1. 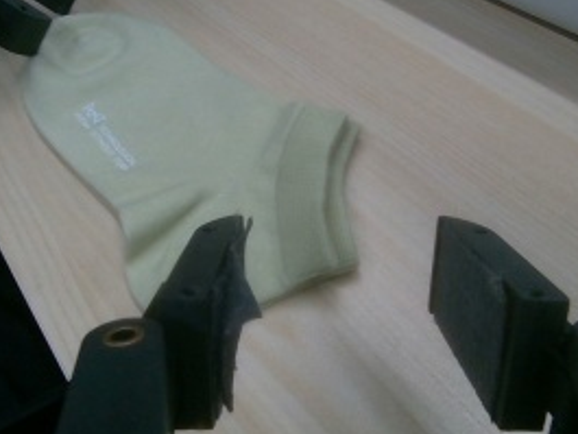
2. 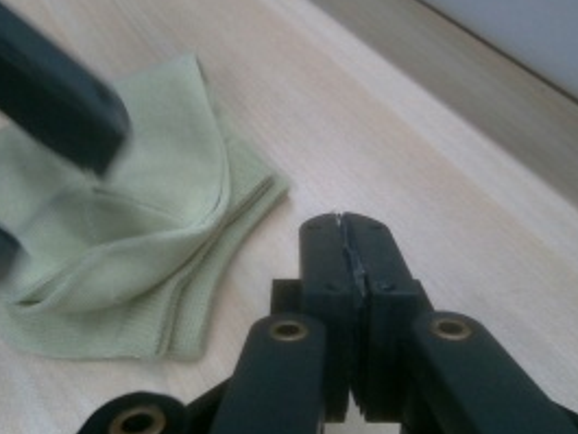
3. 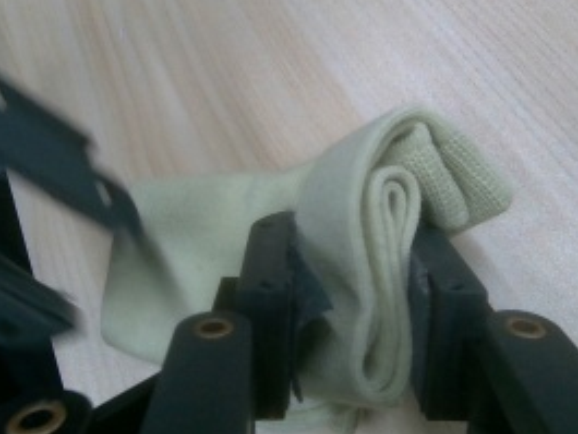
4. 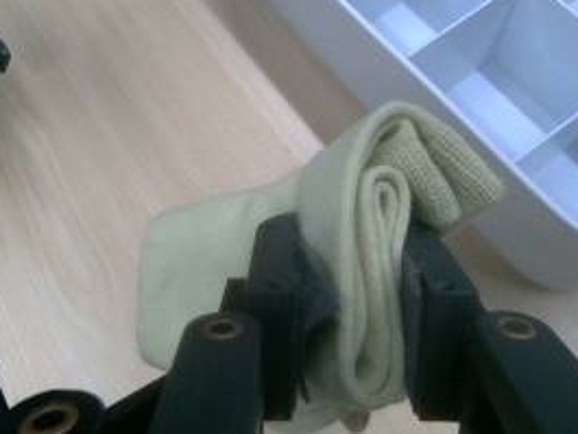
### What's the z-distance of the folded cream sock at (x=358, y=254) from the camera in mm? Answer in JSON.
{"estimate_mm": 84}

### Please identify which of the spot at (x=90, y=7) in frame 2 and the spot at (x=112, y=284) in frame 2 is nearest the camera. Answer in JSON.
{"estimate": "spot at (x=112, y=284) in frame 2"}

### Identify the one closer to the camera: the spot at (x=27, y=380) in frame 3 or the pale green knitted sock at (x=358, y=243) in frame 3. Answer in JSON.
{"estimate": "pale green knitted sock at (x=358, y=243) in frame 3"}

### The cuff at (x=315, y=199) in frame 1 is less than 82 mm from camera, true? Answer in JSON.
{"estimate": false}

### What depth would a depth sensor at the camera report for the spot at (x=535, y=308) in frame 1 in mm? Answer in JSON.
{"estimate_mm": 70}

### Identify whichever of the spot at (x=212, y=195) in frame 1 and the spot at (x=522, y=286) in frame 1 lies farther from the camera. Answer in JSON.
{"estimate": "spot at (x=212, y=195) in frame 1"}

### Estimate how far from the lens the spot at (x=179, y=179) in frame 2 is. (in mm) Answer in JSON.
{"estimate_mm": 159}

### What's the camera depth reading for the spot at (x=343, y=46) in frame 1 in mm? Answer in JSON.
{"estimate_mm": 224}

